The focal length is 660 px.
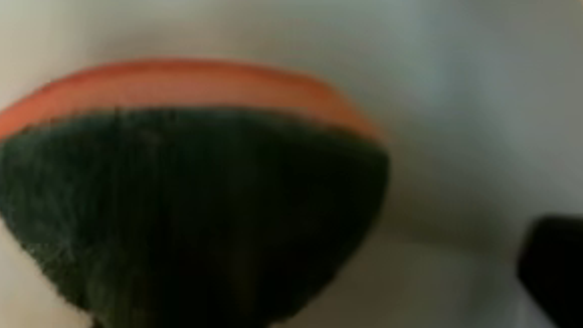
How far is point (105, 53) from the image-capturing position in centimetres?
10.1

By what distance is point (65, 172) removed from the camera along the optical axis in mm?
86

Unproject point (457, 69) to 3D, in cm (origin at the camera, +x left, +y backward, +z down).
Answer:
(-2.9, -12.4, -1.7)

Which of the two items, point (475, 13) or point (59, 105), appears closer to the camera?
point (59, 105)

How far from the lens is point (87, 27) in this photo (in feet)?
0.327

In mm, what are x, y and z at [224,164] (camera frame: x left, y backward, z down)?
(9, -82, 0)

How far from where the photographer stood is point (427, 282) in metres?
0.134

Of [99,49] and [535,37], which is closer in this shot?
[99,49]

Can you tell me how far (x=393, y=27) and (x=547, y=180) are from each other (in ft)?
0.140

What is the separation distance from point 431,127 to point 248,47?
0.039 metres

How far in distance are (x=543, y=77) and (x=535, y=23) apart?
10 millimetres

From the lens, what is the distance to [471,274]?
13.6 centimetres

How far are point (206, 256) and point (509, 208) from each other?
2.89 inches

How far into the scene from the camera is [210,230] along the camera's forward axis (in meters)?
0.081

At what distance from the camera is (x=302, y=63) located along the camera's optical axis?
0.377ft

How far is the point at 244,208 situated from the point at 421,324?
67mm

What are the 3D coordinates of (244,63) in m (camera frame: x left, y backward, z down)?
(0.008, -0.110, -0.017)

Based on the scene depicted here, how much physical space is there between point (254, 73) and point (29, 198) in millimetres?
42

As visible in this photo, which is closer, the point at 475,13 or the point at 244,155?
the point at 244,155

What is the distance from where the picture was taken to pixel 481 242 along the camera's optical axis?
0.135 meters

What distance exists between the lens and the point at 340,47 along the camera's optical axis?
0.117 metres
